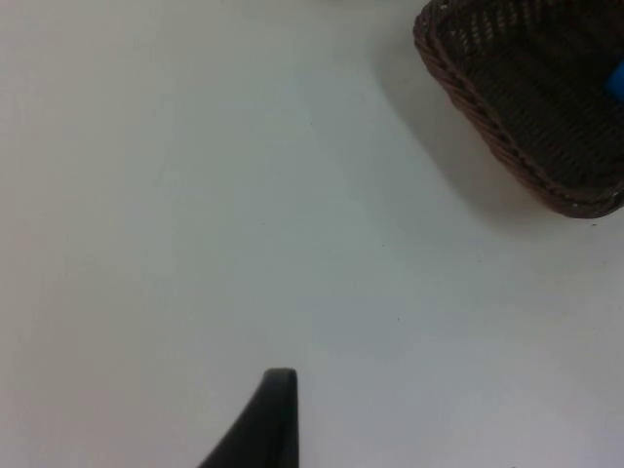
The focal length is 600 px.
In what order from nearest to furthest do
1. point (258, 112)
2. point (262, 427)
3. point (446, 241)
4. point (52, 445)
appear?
point (262, 427) < point (52, 445) < point (446, 241) < point (258, 112)

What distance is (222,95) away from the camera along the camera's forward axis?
47.8cm

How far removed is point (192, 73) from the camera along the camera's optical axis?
48.5 centimetres

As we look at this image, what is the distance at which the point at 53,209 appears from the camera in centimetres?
44.0

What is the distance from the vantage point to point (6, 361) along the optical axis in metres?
0.40

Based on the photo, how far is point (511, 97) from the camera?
0.46 m

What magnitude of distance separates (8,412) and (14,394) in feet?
0.04

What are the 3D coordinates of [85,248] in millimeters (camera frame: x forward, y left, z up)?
(429, 164, -2)

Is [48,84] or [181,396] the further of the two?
[48,84]

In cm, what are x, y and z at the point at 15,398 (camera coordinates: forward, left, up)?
(38.9, 19.4, -9.9)

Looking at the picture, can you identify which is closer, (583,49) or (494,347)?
(494,347)

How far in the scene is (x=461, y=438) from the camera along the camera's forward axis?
1.246ft

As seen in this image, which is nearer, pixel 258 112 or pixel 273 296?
pixel 273 296

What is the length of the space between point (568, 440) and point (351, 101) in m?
0.29

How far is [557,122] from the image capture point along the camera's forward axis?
451 mm

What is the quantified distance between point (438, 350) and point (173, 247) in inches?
7.81

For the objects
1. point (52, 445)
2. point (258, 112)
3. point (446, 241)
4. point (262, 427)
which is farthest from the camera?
point (258, 112)

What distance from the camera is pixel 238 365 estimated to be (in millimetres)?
397

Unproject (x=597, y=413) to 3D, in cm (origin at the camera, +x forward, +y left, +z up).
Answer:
(38.5, -18.0, -10.8)

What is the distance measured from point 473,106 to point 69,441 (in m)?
0.34

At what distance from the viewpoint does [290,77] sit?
0.48 metres

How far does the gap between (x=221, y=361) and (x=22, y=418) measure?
12.9 cm

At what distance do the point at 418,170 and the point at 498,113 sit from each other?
7.3 centimetres
